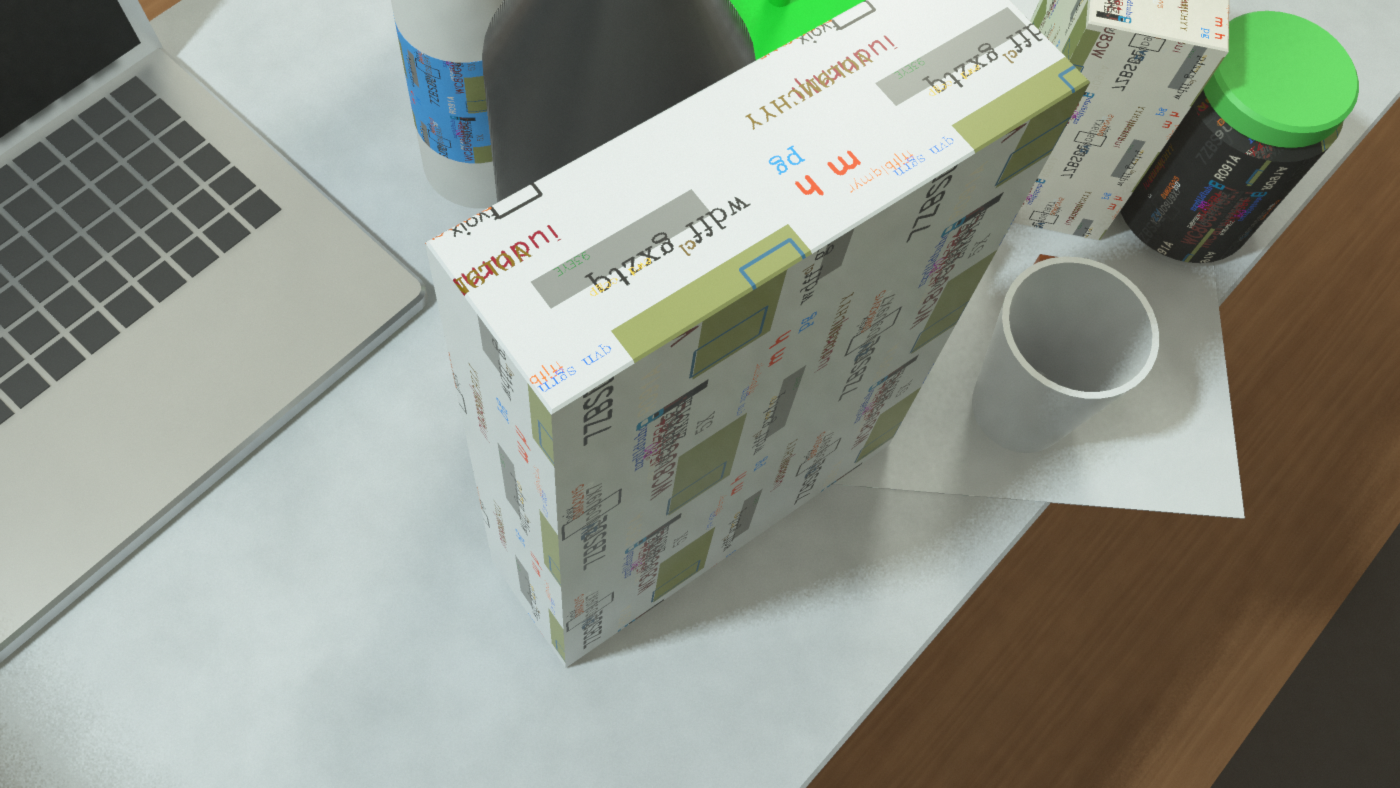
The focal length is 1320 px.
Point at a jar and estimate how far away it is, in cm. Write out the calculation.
Pixel: (1245, 138)
Edges: (1179, 259), (1315, 24)
Span in pixels = sqrt((1315 - 1179)^2 + (259 - 24)^2) = 272 px
Real span: about 12.7 cm
Depth = focal length * real span / span in pixels = 1320 * 12.7 / 272 = 61.6 cm
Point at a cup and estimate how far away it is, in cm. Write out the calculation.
Pixel: (1066, 344)
Edges: (972, 404), (1137, 287)
Span in pixels = sqrt((1137 - 972)^2 + (404 - 287)^2) = 202 px
Real span: about 9.3 cm
Depth = focal length * real span / span in pixels = 1320 * 9.3 / 202 = 60.8 cm
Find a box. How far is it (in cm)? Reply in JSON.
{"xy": [1121, 101], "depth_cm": 58.8}
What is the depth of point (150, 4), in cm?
157.6
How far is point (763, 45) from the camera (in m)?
0.700
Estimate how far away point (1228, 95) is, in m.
0.586
